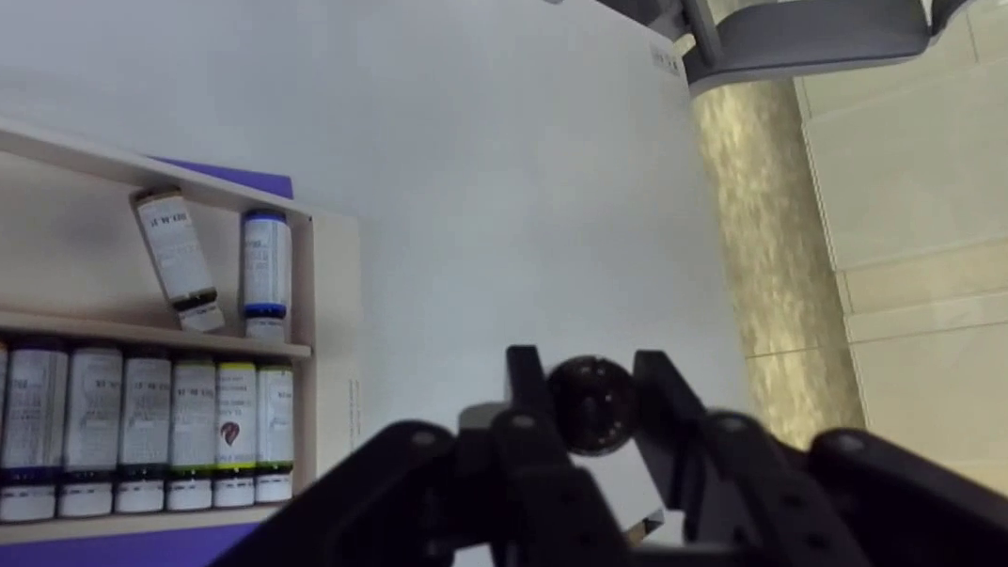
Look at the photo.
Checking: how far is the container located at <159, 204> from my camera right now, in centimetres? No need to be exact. The camera is 36 cm from the container located at <159, 204>.
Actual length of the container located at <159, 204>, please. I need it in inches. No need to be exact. I'd guess 3 in.
